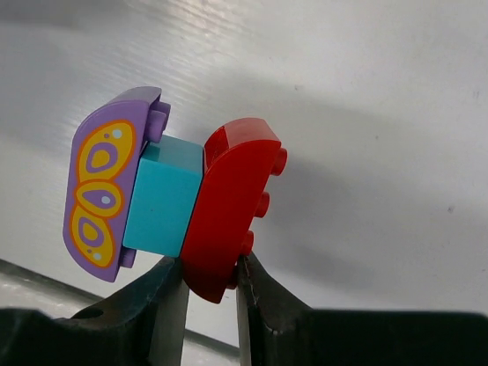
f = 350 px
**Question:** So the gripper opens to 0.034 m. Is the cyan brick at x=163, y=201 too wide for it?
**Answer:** no

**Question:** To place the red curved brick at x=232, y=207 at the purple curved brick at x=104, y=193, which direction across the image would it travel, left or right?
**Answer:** left

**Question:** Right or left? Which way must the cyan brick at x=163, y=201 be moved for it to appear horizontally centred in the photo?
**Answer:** right

